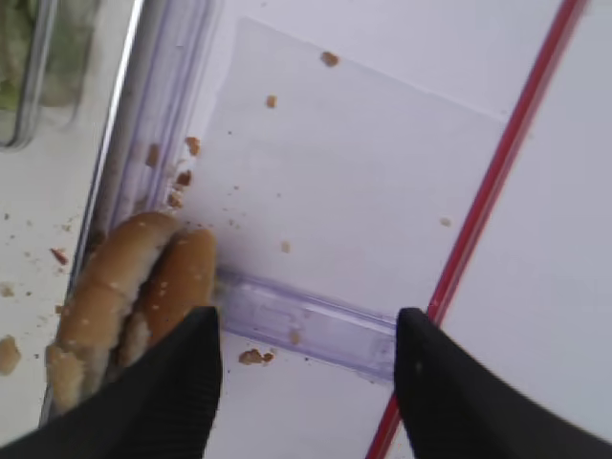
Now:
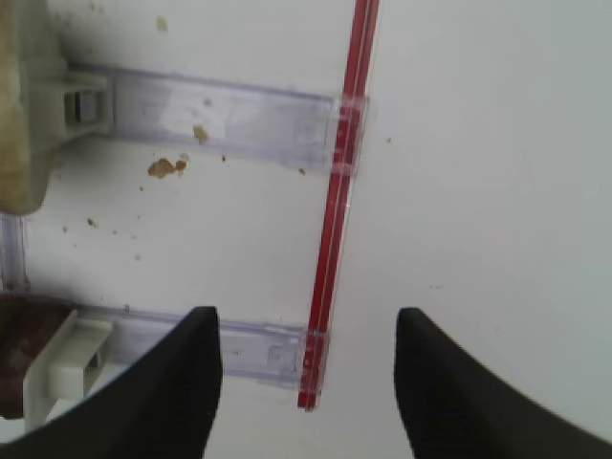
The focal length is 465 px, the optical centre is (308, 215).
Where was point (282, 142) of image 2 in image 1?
[360, 356]
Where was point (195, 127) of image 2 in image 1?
[291, 330]
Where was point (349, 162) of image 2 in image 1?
hidden
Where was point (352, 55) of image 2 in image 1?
[434, 303]
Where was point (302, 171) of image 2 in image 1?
[372, 382]
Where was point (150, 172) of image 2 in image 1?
[240, 359]
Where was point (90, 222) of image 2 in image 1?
hidden
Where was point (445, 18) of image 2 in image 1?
[513, 292]
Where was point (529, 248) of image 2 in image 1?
out of view
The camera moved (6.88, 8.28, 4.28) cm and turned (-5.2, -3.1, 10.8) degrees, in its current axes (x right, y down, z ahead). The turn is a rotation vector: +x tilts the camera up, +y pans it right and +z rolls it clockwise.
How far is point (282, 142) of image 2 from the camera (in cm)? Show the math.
In image 1: (360, 356)
Lens distortion: small
Without the rotation = (360, 356) rotated by (5.2, 3.1, -10.8) degrees = (405, 298)
Shift in y = 298 - 142 = 156 px
Pixels from centre = 298 - 215 = 83 px
Depth = (focal length · move down - pixels from centre · move ahead) / shift = (465 · 8.28 - 83 · 4.28) / 156 = (3850.2 - 355.24) / 156 = 3494.96 / 156 = 22.4 cm
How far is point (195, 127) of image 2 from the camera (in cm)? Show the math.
In image 1: (291, 330)
Lens distortion: small
Without the rotation = (291, 330) rotated by (5.2, 3.1, -10.8) degrees = (334, 285)
Shift in y = 285 - 127 = 158 px
Pixels from centre = 285 - 215 = 70 px
Depth = (focal length · move down - pixels from centre · move ahead) / shift = (465 · 8.28 - 70 · 4.28) / 158 = (3850.2 - 299.6) / 158 = 3550.6 / 158 = 22.5 cm
